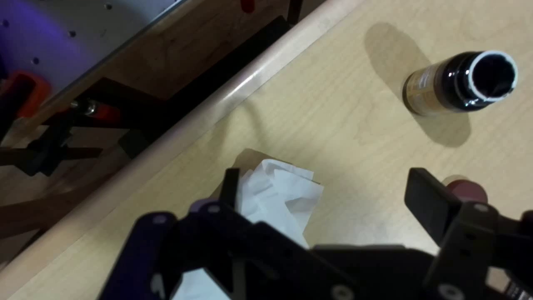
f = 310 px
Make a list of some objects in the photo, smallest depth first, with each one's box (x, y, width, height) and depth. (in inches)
1. dark glass bottle: [403, 51, 115, 64]; 8.4 in
2. metal pegboard: [0, 0, 184, 95]; 10.7 in
3. crumpled white paper: [173, 159, 150, 141]; 11.0 in

